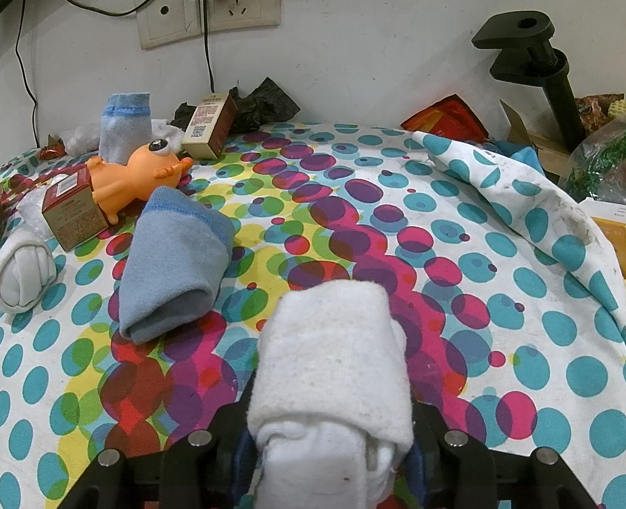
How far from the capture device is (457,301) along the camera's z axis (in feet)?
0.498

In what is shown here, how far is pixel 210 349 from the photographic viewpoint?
0.136 metres

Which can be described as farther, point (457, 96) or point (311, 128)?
point (311, 128)

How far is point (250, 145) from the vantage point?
294 millimetres

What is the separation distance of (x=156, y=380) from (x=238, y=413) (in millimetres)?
65

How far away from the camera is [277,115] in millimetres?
318

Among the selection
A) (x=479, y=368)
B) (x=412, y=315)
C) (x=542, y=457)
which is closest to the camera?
(x=542, y=457)

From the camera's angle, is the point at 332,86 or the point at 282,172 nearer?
the point at 282,172

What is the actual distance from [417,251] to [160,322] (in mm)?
144

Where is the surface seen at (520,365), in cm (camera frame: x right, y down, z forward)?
(10.0, 5.1, 12.2)

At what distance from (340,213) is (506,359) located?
134 mm

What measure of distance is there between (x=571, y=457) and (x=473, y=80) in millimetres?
336

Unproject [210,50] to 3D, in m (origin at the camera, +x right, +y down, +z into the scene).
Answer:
(-0.114, -0.231, 0.287)

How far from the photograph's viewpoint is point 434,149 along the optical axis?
225 mm

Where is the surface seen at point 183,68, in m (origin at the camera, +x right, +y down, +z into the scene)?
(-0.152, -0.222, 0.304)

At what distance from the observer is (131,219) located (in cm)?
21.7

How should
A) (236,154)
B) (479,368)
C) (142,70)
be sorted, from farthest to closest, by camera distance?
(142,70)
(236,154)
(479,368)

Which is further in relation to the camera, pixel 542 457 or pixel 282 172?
pixel 282 172

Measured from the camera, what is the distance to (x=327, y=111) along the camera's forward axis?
1.063 ft

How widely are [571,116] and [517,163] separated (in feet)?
0.433

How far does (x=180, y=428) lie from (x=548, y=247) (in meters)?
0.227

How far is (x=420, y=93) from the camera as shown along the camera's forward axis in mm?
293

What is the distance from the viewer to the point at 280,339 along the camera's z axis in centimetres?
8.9
